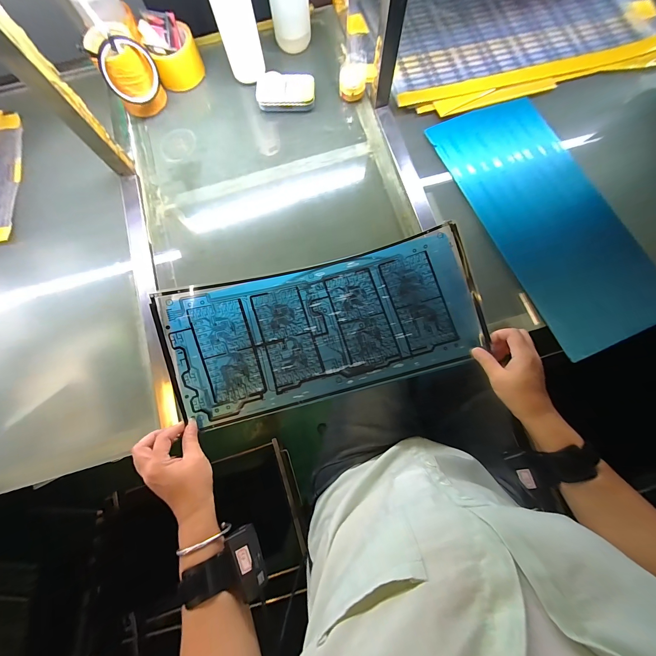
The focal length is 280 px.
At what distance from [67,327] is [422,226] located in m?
0.650

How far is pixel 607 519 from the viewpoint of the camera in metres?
0.323

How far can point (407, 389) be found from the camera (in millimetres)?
595

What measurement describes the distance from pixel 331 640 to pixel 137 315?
49.0 centimetres

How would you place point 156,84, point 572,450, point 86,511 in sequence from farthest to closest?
point 86,511 > point 156,84 > point 572,450

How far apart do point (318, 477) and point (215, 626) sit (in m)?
0.240

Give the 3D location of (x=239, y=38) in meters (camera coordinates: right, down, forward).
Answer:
(-0.157, -0.517, 0.499)

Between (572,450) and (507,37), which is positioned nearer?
(572,450)

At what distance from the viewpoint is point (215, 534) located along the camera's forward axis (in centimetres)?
35.3

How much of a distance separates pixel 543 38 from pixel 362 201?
0.475 meters

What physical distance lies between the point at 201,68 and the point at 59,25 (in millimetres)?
269

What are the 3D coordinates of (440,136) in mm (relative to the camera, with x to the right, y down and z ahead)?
(208, -356, 519)

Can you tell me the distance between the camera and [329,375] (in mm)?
446

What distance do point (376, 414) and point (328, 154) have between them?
50.2 centimetres

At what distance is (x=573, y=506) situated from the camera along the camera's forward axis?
34.9 cm

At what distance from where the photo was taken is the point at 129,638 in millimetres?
790

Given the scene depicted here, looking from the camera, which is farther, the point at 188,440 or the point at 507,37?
the point at 507,37

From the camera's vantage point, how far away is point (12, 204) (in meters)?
0.511

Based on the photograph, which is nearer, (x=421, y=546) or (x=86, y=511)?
(x=421, y=546)

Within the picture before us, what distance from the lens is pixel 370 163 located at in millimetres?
519

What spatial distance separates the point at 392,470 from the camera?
444 millimetres

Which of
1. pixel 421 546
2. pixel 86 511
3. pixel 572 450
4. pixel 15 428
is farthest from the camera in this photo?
pixel 86 511

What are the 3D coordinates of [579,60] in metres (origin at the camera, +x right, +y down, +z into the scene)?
(0.462, -0.491, 0.512)
